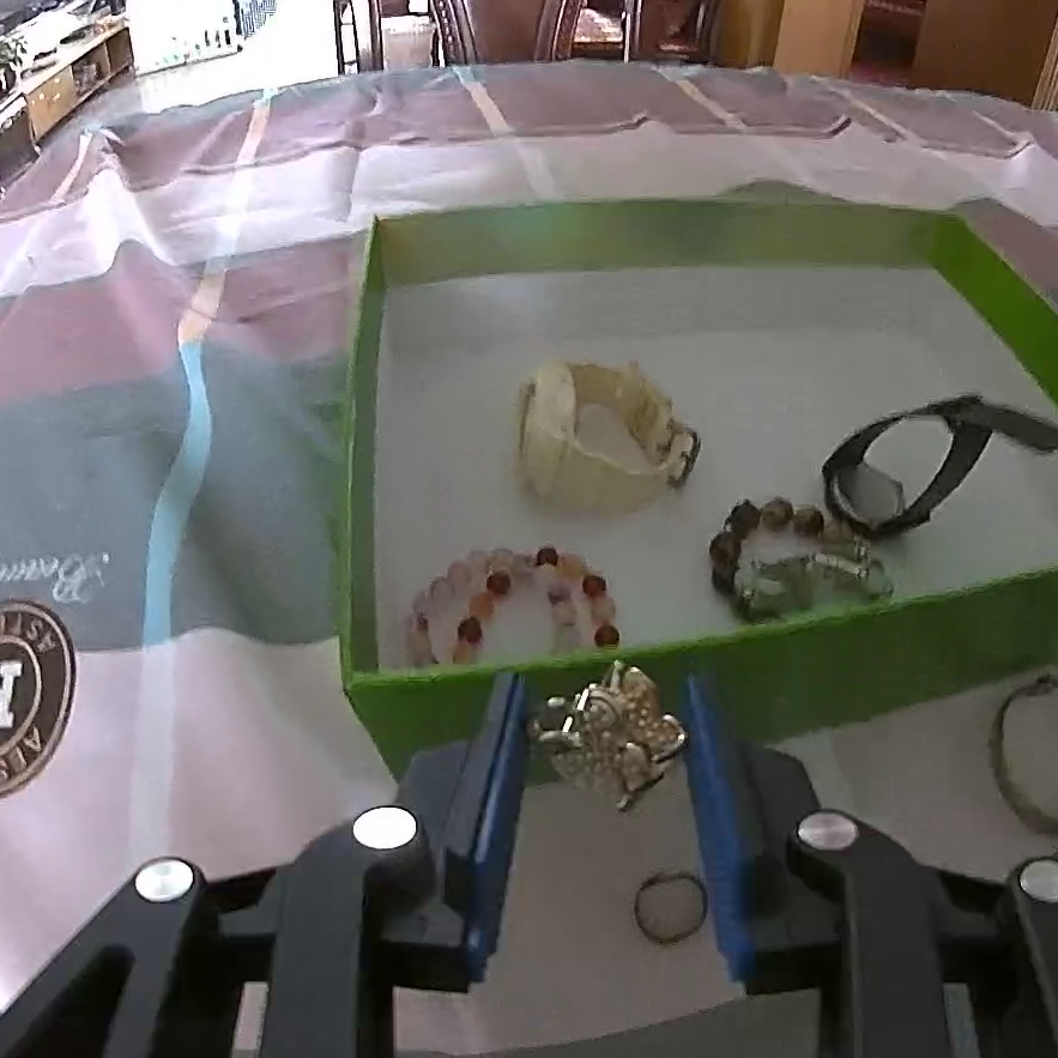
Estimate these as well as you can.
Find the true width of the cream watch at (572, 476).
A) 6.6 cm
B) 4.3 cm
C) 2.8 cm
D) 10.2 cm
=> A)
